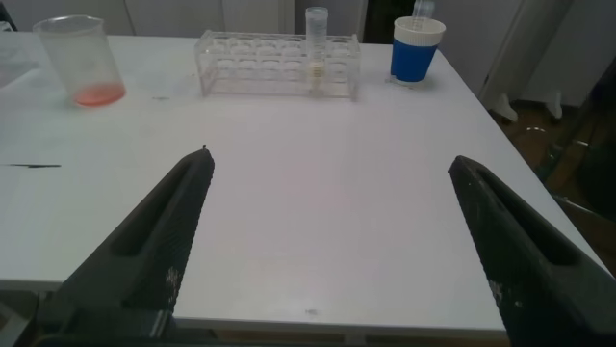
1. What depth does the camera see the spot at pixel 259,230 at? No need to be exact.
30 centimeters
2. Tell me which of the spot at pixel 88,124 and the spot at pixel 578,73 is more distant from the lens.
the spot at pixel 578,73
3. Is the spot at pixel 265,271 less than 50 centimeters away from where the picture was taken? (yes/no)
yes
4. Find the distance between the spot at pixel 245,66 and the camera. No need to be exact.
47 centimeters
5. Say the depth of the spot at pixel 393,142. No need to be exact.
40 centimeters
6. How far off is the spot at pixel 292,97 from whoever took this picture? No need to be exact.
48 centimeters
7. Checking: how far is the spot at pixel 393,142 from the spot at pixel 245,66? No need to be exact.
24 centimeters
